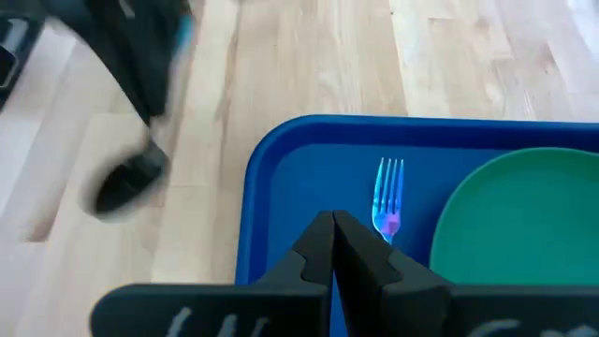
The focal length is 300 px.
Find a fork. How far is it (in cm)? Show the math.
Pixel: (387, 201)
Edge pixels: (373, 200), (401, 202)
Span in pixels = √((401 − 373)² + (202 − 200)²) = 28 px
True span ≈ 2.5 cm
Depth = focal length × true span ÷ span in pixels = 300 × 2.5 ÷ 28 = 26.8 cm
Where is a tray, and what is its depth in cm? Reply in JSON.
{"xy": [311, 173], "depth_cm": 28.5}
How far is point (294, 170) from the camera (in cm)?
28.5
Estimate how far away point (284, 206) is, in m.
0.270
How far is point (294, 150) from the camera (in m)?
0.294
